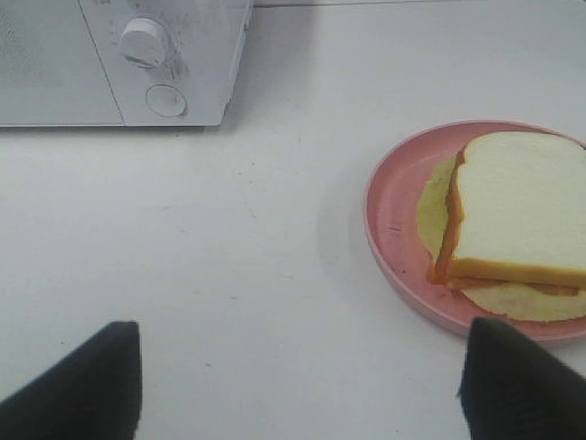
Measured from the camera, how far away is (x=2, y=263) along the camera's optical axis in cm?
47.0

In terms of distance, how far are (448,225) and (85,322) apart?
27.3cm

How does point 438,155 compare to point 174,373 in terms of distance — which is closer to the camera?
point 174,373

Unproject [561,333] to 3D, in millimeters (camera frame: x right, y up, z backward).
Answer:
(174, -73, -376)

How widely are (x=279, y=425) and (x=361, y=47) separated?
0.428 m

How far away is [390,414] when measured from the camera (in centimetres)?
36.4

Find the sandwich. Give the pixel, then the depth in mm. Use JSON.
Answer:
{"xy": [533, 203], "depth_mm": 404}

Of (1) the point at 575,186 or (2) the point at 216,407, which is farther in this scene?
(1) the point at 575,186

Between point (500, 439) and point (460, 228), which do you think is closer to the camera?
point (500, 439)

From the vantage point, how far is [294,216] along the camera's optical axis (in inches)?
18.85

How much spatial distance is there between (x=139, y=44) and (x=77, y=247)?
171mm

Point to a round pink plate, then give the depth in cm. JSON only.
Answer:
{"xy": [385, 228], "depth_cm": 45.8}

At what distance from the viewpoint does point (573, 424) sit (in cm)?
7.9

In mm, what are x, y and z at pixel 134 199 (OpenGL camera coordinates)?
(-139, 18, -508)

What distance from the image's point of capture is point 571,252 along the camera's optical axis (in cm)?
37.4

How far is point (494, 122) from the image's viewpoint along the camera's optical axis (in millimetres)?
492

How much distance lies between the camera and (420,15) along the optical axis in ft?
2.200

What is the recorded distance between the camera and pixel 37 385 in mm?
88

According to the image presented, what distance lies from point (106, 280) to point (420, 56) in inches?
15.59
